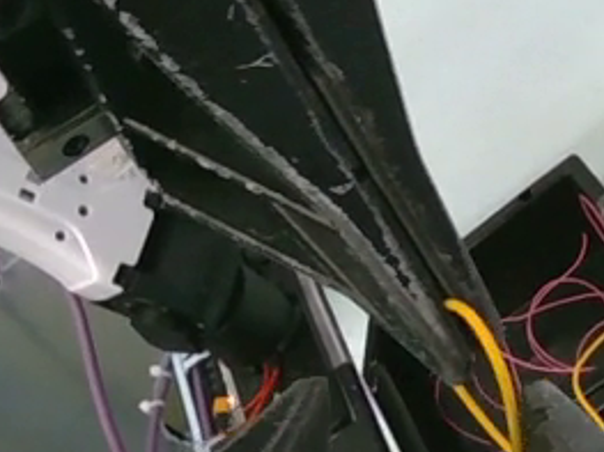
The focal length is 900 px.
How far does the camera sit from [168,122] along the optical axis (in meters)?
0.178

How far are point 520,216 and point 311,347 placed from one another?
0.194m

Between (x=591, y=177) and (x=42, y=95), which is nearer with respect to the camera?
(x=42, y=95)

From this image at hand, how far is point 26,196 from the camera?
0.491 m

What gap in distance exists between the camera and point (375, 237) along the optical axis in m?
0.156

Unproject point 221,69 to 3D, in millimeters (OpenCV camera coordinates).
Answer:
(-12, -24, 146)

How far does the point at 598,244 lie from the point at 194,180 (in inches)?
14.21

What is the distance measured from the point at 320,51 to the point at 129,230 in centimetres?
37.5

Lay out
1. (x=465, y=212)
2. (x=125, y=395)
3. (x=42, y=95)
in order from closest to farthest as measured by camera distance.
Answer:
(x=42, y=95)
(x=465, y=212)
(x=125, y=395)

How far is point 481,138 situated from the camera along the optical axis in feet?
2.009

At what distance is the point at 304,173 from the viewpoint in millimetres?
151

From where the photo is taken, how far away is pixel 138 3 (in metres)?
0.139

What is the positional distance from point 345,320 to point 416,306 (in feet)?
1.493

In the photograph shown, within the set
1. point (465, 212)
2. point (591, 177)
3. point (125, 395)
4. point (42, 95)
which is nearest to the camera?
point (42, 95)

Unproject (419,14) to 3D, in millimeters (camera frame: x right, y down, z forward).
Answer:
(92, -164, 707)

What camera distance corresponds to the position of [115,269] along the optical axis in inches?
19.99

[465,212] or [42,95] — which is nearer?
[42,95]

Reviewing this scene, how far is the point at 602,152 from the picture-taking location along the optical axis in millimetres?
548

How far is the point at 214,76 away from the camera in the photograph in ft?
0.477

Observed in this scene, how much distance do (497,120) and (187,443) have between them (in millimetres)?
315

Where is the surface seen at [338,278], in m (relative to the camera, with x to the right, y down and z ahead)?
(0.008, 0.011, 0.183)

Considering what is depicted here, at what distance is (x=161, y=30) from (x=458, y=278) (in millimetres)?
66
